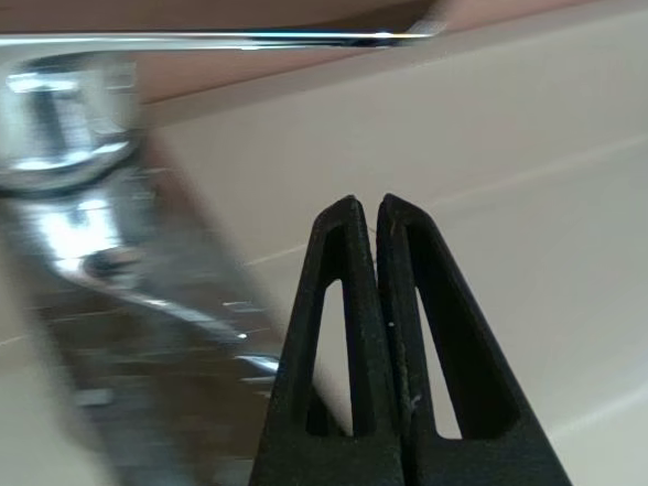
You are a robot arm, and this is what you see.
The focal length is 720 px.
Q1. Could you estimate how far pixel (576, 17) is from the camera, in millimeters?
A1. 296 millimetres

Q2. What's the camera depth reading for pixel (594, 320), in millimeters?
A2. 283 millimetres

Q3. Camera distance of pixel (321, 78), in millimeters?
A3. 276 millimetres

